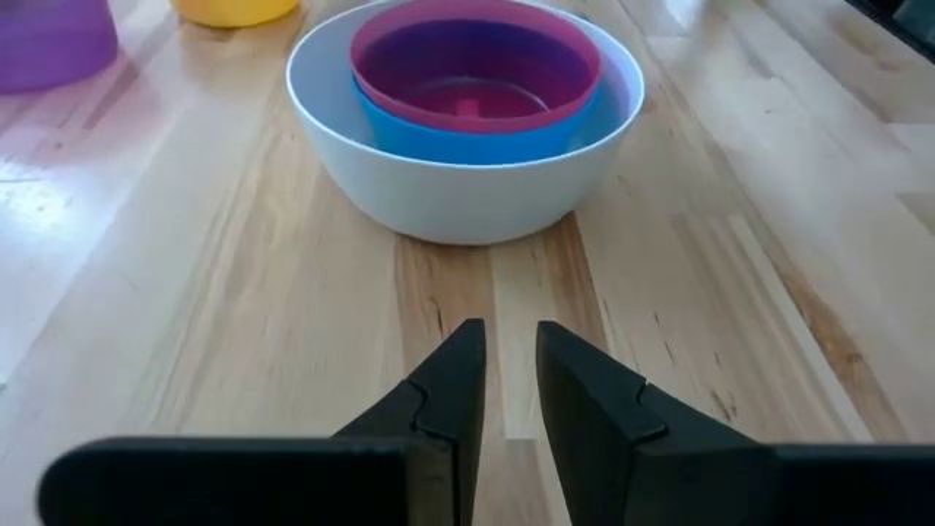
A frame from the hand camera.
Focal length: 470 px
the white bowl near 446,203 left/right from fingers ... 20 mm to the left
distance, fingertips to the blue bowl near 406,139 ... 119 mm
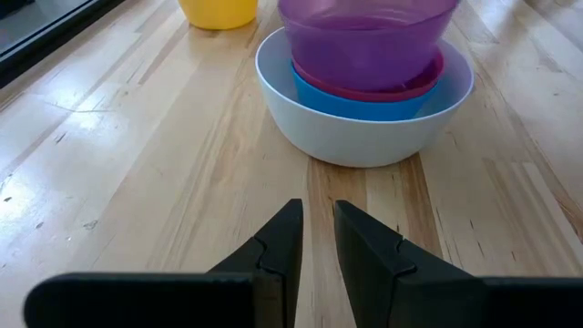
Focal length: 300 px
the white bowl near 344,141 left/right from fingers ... 22 mm to the right
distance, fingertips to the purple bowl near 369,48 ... 114 mm
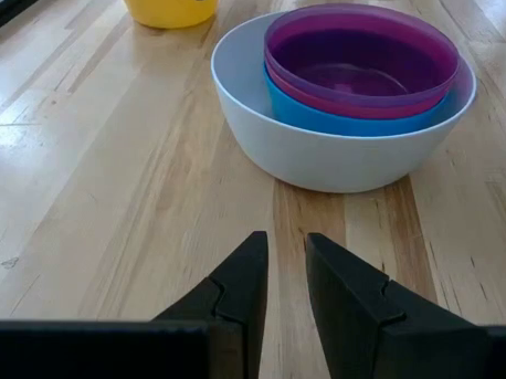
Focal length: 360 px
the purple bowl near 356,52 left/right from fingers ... 66 mm to the right
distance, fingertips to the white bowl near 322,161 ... 91 mm
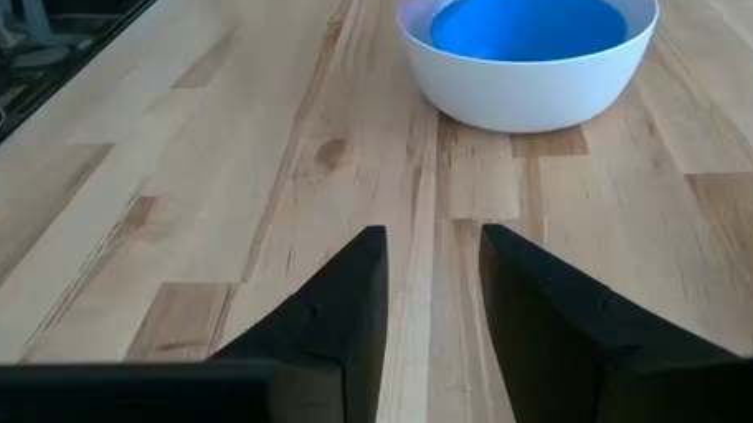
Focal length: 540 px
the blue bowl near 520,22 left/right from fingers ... 86 mm to the right
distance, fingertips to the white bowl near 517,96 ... 204 mm
